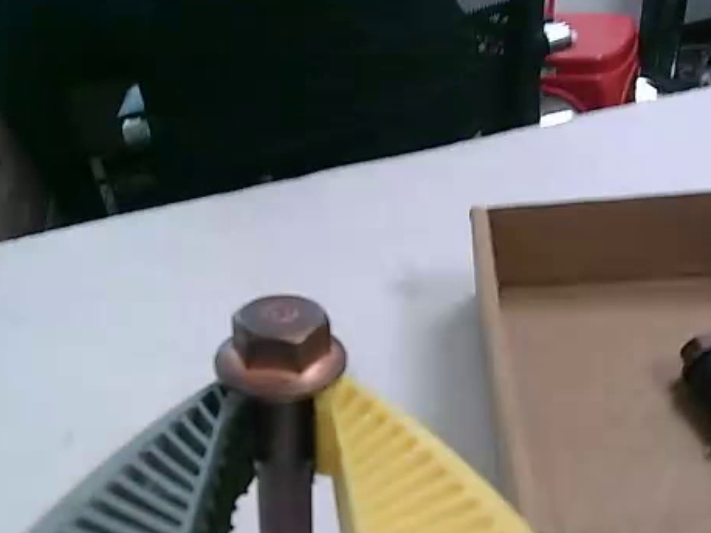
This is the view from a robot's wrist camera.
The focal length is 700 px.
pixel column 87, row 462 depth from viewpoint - 28.5 cm
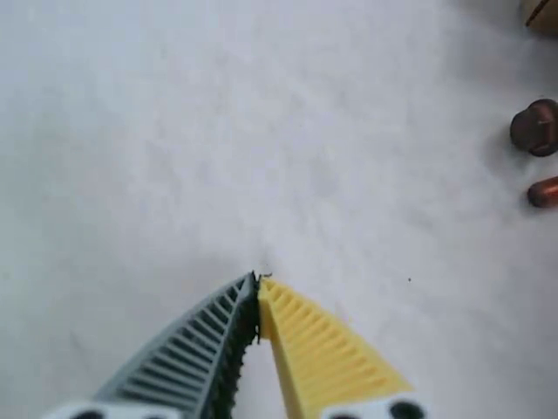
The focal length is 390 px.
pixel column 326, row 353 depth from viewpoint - 9.3 cm
